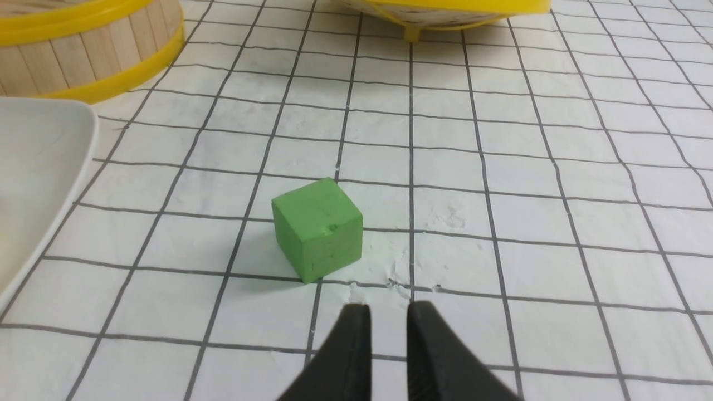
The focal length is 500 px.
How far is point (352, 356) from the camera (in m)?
0.089
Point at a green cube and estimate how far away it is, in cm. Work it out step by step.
Position in the image: (317, 227)
Opposite edges: (299, 187), (339, 268)
Apparent size = √((339 − 299)² + (268 − 187)²) = 90 px
True size ≈ 4.7 cm
Distance = focal length × true size / apparent size = 500 × 4.7 / 90 = 26.1 cm
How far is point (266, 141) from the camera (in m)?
0.344
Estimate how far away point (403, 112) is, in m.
0.376
